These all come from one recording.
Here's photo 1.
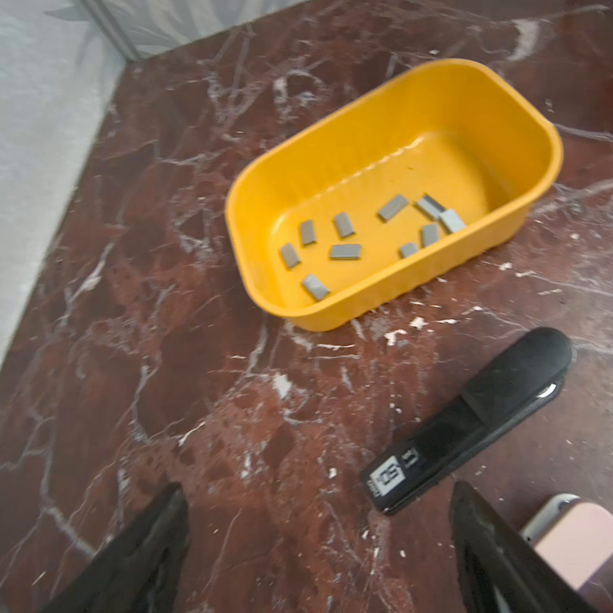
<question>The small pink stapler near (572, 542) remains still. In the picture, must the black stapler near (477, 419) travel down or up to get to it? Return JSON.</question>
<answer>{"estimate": "down"}</answer>
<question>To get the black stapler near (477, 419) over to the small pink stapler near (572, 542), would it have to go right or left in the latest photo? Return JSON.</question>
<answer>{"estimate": "right"}</answer>
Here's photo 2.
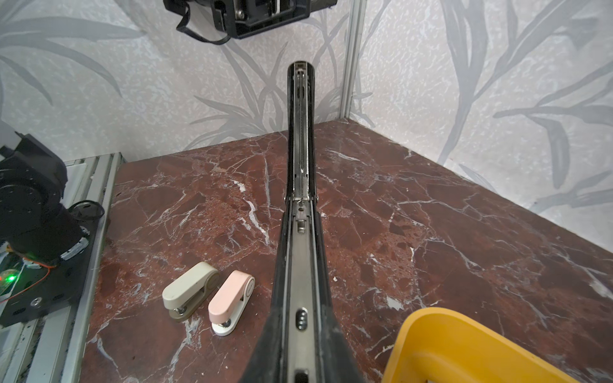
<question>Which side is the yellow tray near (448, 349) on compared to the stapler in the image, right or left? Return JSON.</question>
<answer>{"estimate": "right"}</answer>
